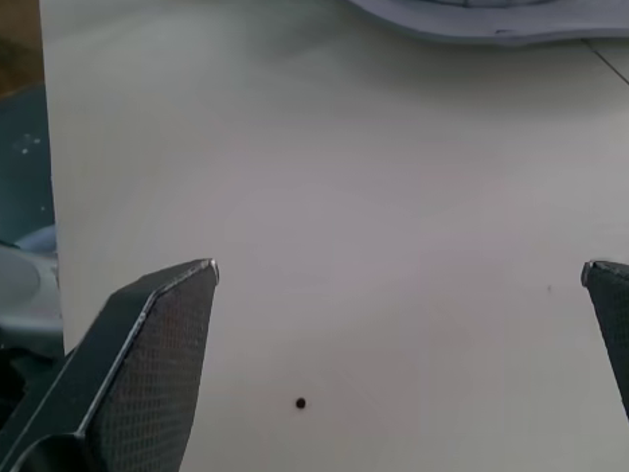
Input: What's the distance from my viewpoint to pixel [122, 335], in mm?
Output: It's 68 millimetres away.
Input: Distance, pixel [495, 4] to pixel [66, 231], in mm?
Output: Straight line: 322 millimetres.
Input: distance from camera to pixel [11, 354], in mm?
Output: Looks like 475 millimetres.
